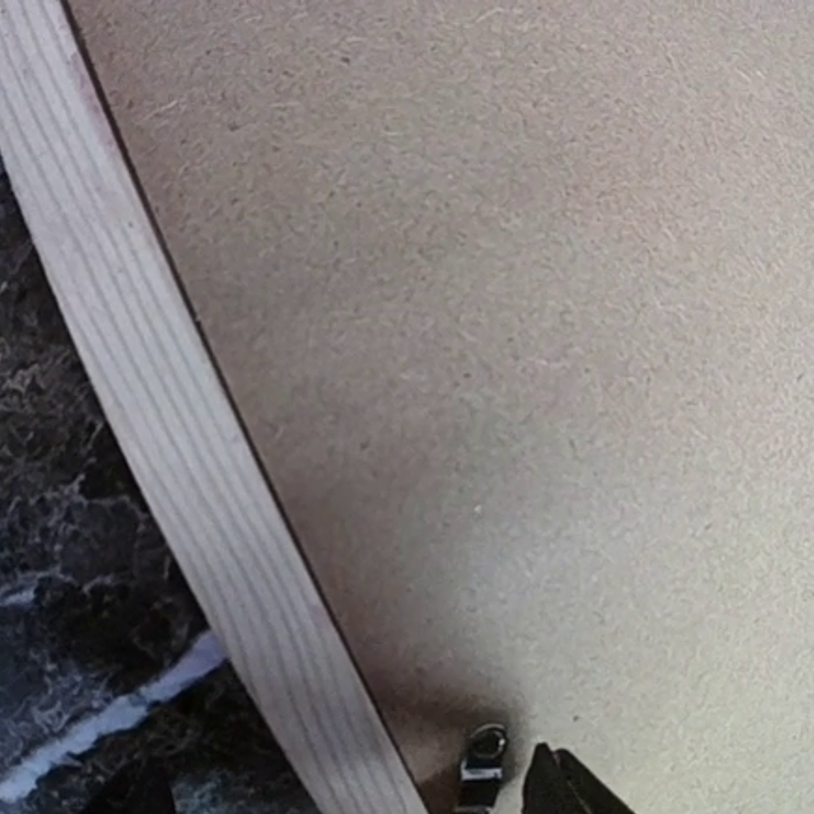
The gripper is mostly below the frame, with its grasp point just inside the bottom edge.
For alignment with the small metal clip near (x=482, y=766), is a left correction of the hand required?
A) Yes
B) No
B
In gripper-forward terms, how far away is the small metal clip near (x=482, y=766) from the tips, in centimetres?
0.6 centimetres
